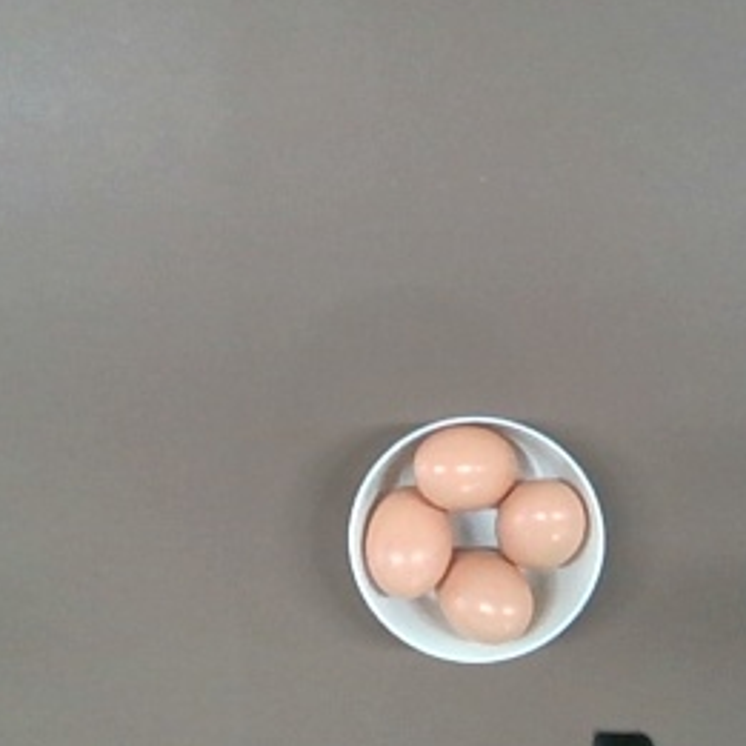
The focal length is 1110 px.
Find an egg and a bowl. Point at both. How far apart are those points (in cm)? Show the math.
Egg: at (467, 464), depth ≈ 51.4 cm
Bowl: at (561, 590), depth ≈ 52.8 cm
Difference across the image ≈ 7.7 cm
Depth difference = 52.8 − 51.4 = 1.4 cm
Total distance = √(difference across the image² + depth difference²) = √(7.7² + 1.4²) = 7.8 cm
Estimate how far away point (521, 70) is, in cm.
53.5
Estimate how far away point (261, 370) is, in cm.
56.2
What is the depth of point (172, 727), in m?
0.590
